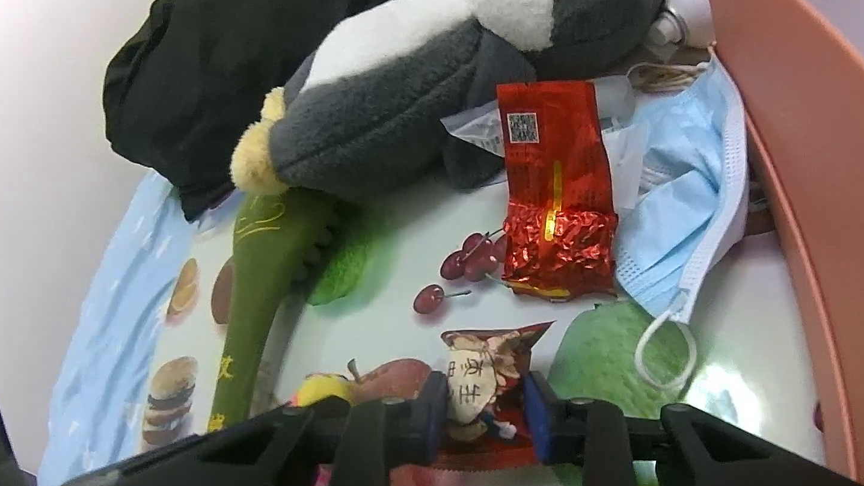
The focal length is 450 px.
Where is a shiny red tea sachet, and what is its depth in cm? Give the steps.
Pixel: (554, 204)
Edge pixels: (555, 80), (562, 300)
Size in the image = sqrt((562 - 555)^2 + (300 - 80)^2) = 220 px
Physical size: about 10.0 cm
Distance from the camera = focal length * physical size / size in the image = 450 * 10.0 / 220 = 20.5 cm
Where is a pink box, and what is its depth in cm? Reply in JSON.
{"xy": [836, 204], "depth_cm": 10.6}
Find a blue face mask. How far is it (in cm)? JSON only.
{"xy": [692, 192], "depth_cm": 18.8}
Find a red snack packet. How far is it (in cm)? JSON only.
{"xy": [484, 378], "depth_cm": 13.7}
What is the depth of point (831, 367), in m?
0.118
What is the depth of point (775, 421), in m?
0.141
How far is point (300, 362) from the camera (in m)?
0.267
